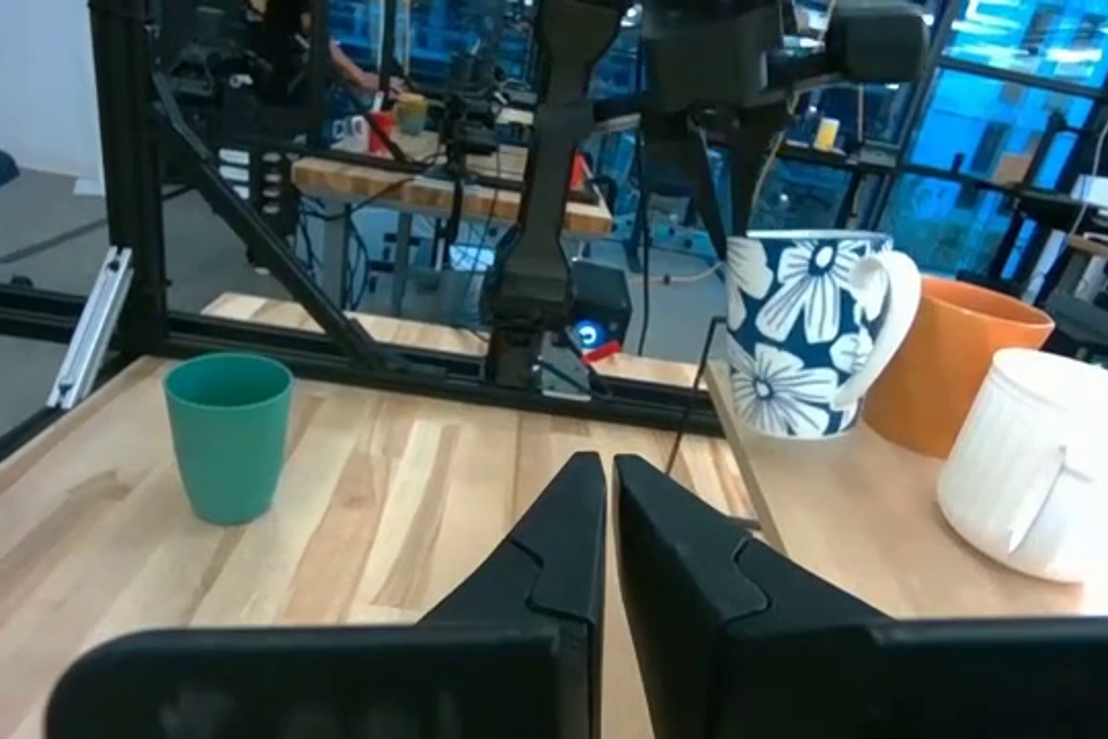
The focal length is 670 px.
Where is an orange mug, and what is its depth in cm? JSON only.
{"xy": [963, 360], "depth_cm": 38.7}
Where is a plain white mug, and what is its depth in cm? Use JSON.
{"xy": [1065, 462], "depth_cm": 27.3}
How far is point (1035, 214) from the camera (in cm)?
359.4
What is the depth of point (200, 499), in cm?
45.0
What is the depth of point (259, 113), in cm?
169.4
